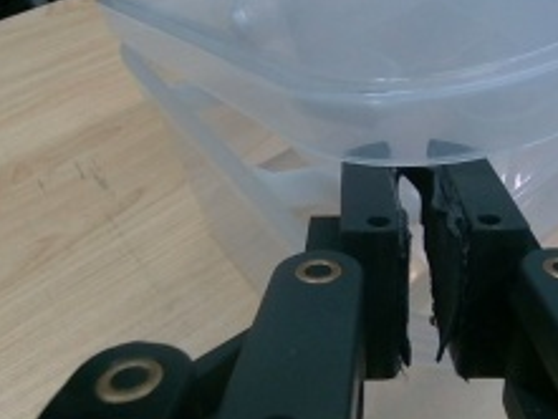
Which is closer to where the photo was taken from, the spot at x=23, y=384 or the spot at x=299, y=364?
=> The spot at x=299, y=364.
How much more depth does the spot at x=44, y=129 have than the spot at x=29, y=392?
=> About 11.5 cm.
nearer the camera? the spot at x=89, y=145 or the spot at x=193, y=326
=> The spot at x=193, y=326.
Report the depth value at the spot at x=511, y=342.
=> About 8.3 cm.
